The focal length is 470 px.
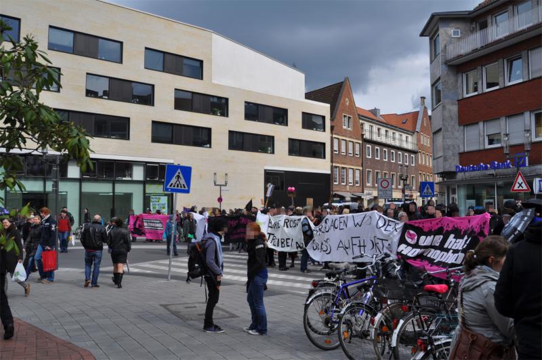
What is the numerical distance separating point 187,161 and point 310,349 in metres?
32.6

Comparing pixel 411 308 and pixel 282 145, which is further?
pixel 282 145

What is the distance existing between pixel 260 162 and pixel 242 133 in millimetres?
3173

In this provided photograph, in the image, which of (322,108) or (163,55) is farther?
(322,108)

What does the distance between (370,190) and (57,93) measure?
3997cm

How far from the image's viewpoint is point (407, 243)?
9.86 metres

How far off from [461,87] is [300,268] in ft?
63.5

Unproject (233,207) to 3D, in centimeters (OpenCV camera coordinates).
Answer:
(-326, 241, 4050)

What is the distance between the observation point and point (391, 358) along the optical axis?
5289 mm

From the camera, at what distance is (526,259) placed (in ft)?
9.59

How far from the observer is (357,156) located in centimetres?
5769

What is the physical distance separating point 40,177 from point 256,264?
91.6 feet

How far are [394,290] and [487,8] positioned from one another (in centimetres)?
2714

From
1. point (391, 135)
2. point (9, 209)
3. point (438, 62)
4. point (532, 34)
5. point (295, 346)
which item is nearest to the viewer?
point (9, 209)

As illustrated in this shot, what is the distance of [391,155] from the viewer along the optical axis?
65812 mm

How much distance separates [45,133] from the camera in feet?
15.1

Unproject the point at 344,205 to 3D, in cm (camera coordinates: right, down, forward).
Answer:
(393, 138, 2497)

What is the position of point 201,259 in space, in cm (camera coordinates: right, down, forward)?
(-112, 127, 751)

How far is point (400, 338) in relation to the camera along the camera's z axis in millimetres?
5051

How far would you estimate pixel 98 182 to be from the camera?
109 feet

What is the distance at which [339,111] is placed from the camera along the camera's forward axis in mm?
55031

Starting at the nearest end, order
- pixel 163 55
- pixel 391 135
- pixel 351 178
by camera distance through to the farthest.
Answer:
pixel 163 55
pixel 351 178
pixel 391 135

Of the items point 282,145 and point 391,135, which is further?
point 391,135
